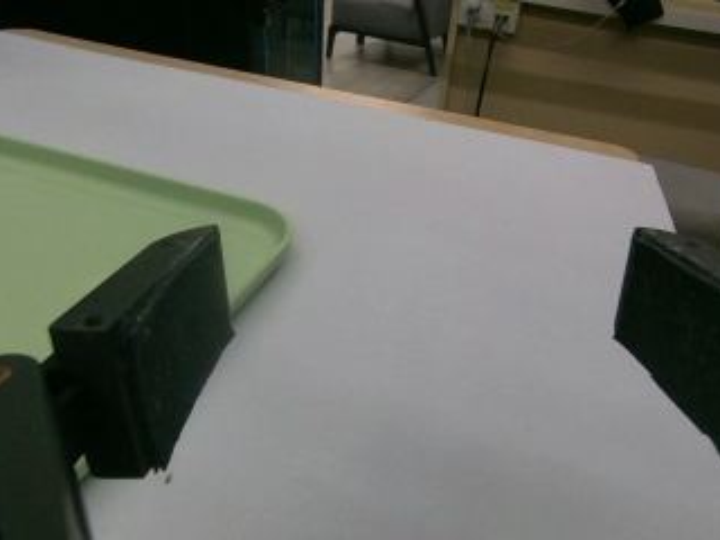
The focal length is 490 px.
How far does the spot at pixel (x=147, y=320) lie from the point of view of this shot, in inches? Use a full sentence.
The camera is separated from the spot at pixel (x=147, y=320) by 2.9 in.
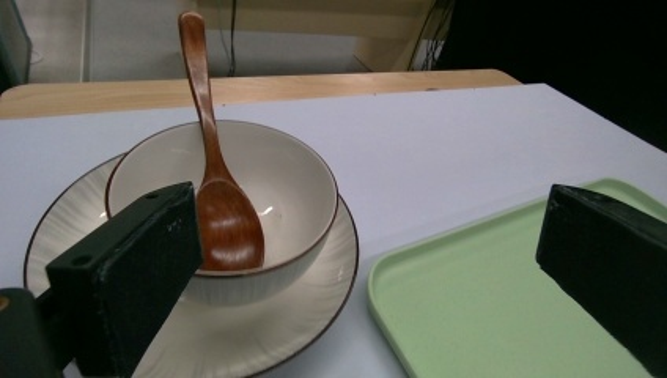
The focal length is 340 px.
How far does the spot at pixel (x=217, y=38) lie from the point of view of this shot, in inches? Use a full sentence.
The camera is separated from the spot at pixel (x=217, y=38) by 67.5 in.
